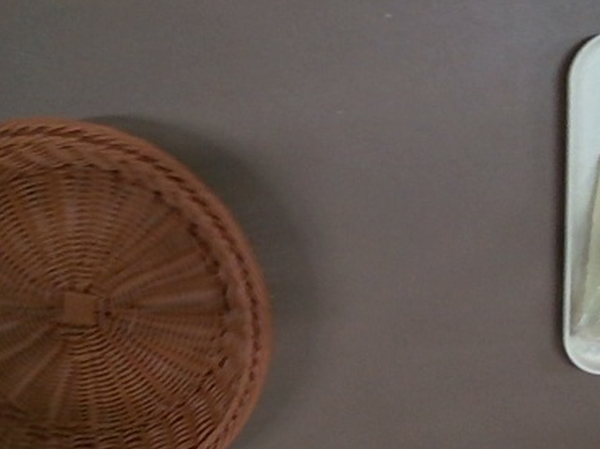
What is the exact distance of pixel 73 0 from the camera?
453 mm

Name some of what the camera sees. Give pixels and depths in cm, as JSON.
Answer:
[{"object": "basket", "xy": [65, 307], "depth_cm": 48.6}]

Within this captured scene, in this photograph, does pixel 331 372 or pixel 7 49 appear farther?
pixel 331 372

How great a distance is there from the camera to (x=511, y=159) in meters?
0.470

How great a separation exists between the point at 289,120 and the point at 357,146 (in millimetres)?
54

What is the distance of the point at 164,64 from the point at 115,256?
0.482ft

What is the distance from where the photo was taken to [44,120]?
1.368ft

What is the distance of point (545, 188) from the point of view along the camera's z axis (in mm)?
473

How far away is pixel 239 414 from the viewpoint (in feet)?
1.503

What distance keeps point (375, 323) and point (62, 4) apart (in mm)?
333

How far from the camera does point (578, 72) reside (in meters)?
0.450

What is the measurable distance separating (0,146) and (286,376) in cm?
27.2

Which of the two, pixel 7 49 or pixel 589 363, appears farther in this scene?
pixel 589 363

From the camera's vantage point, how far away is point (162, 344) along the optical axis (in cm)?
49.2

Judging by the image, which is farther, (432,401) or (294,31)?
(432,401)

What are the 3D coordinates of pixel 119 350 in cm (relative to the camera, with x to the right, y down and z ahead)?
(-14.1, 9.9, 49.5)

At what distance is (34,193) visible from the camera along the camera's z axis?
46.8 cm

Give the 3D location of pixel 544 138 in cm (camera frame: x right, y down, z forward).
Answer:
(18.3, -6.4, 46.5)
